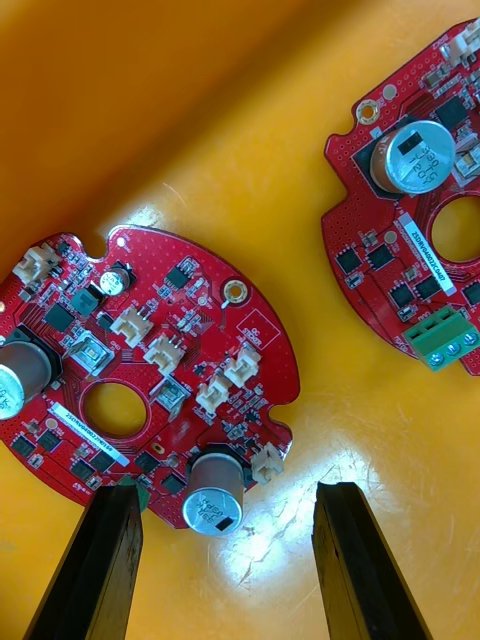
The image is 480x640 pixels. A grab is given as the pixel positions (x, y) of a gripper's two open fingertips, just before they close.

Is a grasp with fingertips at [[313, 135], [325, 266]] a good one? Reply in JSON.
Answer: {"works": false, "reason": "misses"}

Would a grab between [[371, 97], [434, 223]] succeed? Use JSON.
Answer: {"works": true}

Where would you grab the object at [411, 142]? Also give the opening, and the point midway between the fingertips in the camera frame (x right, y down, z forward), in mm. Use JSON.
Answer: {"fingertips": [[388, 84], [410, 233]], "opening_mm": 38, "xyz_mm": [44, -39, 102]}

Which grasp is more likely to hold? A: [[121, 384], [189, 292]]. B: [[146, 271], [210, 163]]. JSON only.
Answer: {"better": "A", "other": "misses"}

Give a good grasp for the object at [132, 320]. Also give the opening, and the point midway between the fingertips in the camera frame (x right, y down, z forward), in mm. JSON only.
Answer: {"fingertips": [[120, 374], [183, 297]], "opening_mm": 29, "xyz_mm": [-21, 7, 104]}

